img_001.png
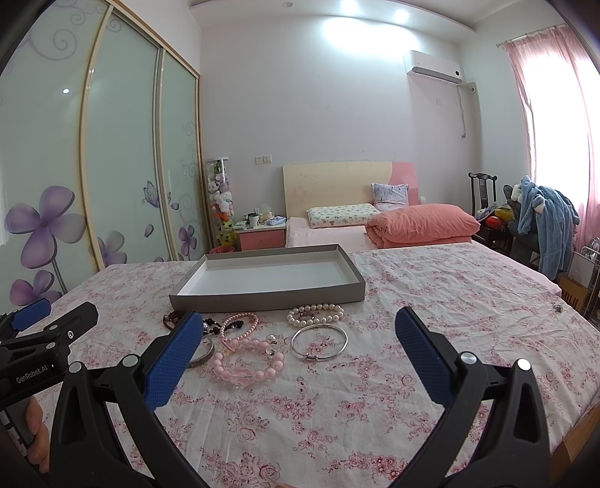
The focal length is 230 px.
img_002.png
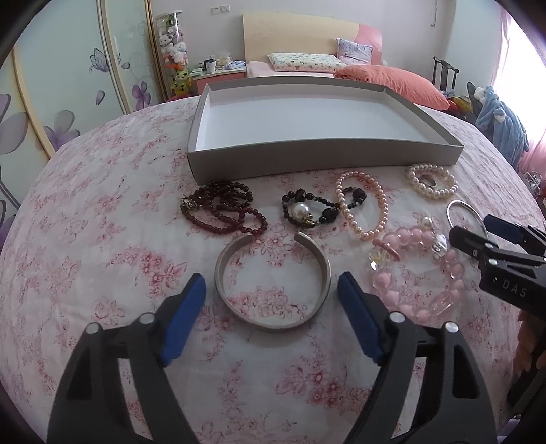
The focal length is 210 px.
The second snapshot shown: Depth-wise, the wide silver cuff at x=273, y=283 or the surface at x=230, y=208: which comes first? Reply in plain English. Of the two, the wide silver cuff at x=273, y=283 and the surface at x=230, y=208, the one nearest the camera is the wide silver cuff at x=273, y=283.
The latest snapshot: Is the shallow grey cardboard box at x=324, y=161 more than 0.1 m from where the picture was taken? Yes.
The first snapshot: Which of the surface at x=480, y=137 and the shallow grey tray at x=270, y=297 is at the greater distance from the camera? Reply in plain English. Comparing the surface at x=480, y=137 with the shallow grey tray at x=270, y=297, the object at greater depth is the surface at x=480, y=137.
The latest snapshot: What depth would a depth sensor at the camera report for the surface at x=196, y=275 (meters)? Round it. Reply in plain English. Seen from the camera, the surface at x=196, y=275 lies at a depth of 0.1 m.
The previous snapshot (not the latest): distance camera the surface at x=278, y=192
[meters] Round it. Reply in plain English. From where the picture was taken, the surface at x=278, y=192 is about 2.4 m away.
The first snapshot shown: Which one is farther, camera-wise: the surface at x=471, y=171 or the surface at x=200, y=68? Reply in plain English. Between the surface at x=200, y=68 and the surface at x=471, y=171, the one that lies farther from the camera is the surface at x=471, y=171.
